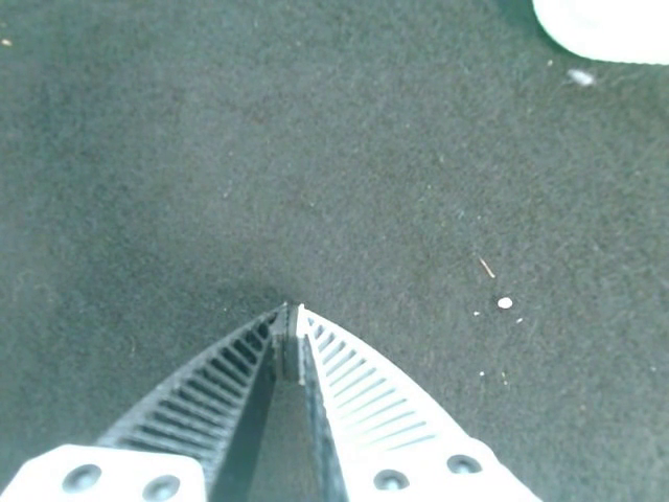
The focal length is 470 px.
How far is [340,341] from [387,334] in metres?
0.040

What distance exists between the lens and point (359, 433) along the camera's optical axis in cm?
8.7

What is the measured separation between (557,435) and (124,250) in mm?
154

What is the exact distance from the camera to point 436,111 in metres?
0.162

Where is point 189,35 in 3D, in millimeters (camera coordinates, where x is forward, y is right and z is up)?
(171, -52, 78)

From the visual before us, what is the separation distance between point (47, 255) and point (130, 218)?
0.032 meters

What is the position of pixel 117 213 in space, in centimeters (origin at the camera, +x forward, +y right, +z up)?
(16.6, -7.6, 1.3)

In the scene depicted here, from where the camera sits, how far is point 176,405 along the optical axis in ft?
0.305

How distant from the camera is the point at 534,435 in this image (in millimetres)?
147

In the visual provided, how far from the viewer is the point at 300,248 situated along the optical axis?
15.9 cm

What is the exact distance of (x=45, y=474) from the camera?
0.071 metres

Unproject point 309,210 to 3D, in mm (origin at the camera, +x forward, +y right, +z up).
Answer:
(160, -8, 14)

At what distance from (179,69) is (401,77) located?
0.080 m

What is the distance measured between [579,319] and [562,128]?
6.6 centimetres

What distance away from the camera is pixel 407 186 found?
15.8 cm

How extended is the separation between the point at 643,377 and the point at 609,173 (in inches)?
2.67

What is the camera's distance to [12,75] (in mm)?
177

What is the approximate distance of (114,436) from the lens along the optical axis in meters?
0.083
